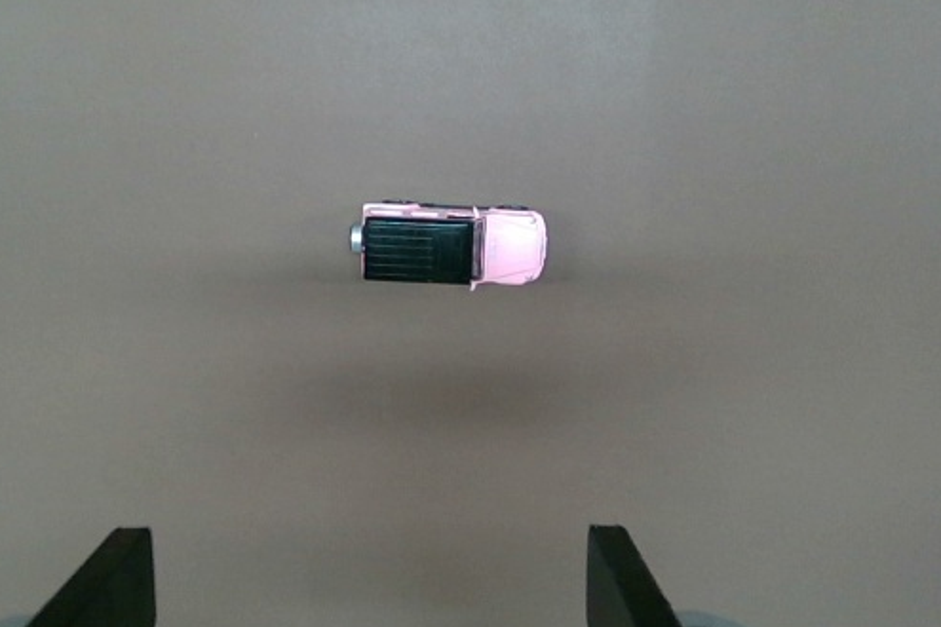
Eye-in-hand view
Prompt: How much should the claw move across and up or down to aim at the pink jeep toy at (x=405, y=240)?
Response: 0.2 cm right; 4.9 cm up

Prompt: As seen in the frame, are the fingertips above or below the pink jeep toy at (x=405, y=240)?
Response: below

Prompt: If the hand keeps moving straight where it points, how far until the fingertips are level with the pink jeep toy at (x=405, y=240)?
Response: 31.6 cm

